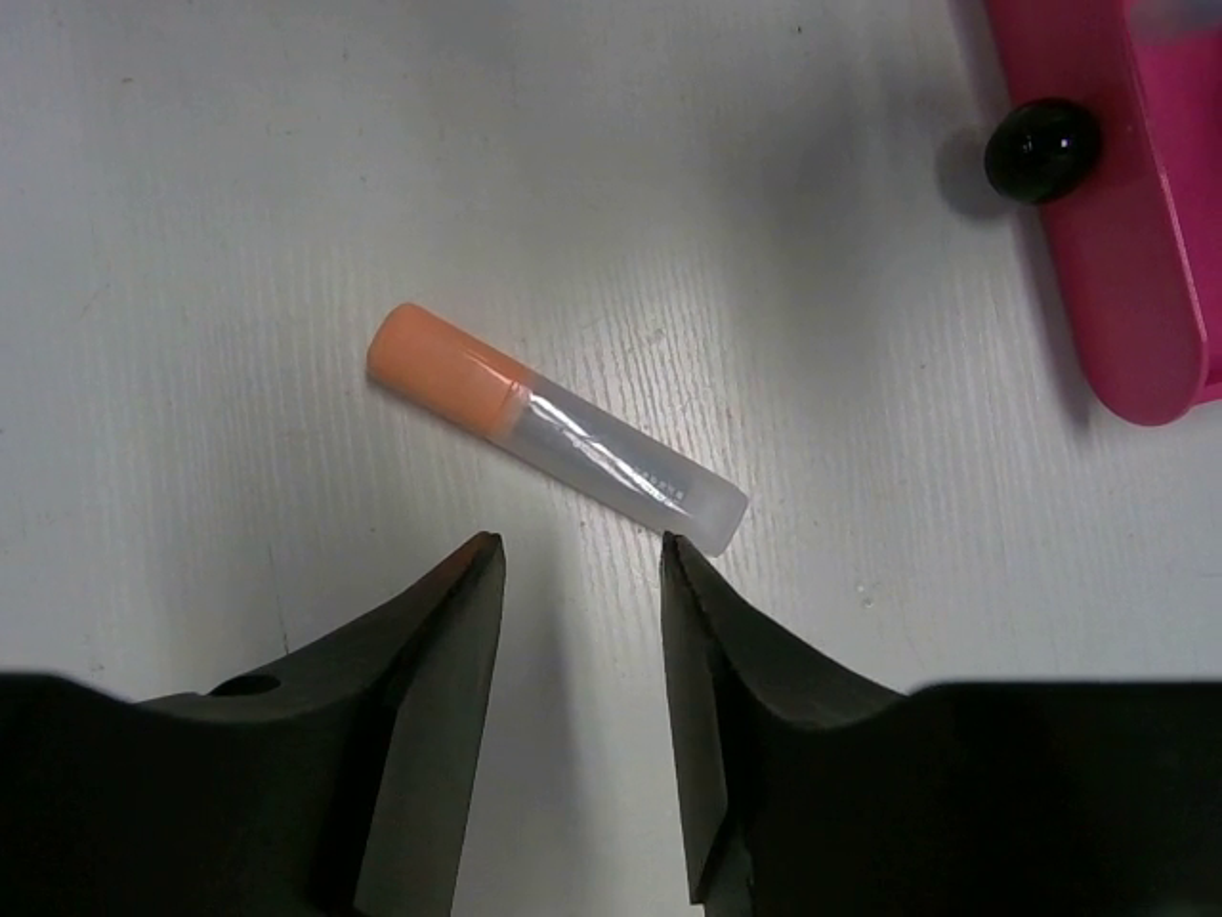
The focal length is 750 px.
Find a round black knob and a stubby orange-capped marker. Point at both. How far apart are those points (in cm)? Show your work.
Round black knob: pixel (1045, 148), depth ≈ 21.8 cm
Stubby orange-capped marker: pixel (422, 358), depth ≈ 20.8 cm
Difference across the image ≈ 19.1 cm
Depth difference = 21.8 − 20.8 = 1.0 cm
Total distance = √(difference across the image² + depth difference²) = √(19.1² + 1.0²) = 19.1 cm
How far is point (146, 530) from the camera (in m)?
0.212
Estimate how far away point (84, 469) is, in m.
0.211
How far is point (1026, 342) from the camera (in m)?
0.250
